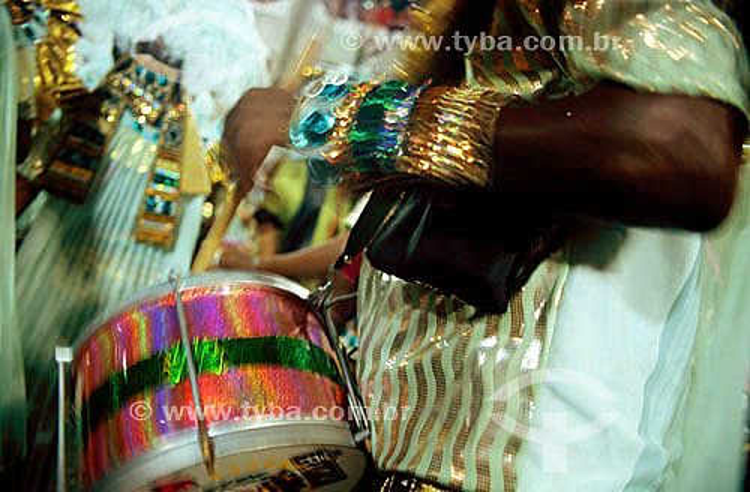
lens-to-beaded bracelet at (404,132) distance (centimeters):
89.4
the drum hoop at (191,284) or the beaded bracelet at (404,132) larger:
drum hoop
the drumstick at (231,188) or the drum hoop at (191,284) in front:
drum hoop
